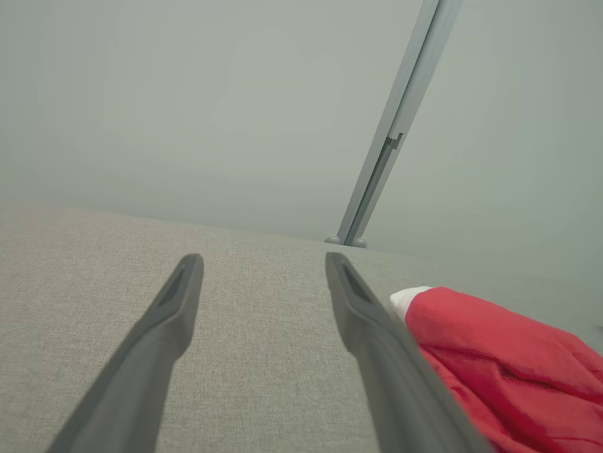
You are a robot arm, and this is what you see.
Q1. How much greater is the camera distance to the point at column 405, row 137 than to the point at column 3, row 338? Answer in m. Roughly is fine. Leave out the unit.
A1. 0.51

Q2. delta depth the point at column 414, row 151 vs the point at column 5, row 158? Answer in m. Roughly is fine. Leave out the unit.
A2. 0.20

Q3. Estimate the distance that separates the point at column 3, row 338 and the point at column 414, row 151. Answer in m. Roughly is fine. Leave out the unit.
A3. 0.73

Q4. If you measured straight from the point at column 405, row 137 to the point at column 405, row 285 with a ruler, what would you get? Answer in m. Roughly is fine. Leave out the unit.
A4. 0.42

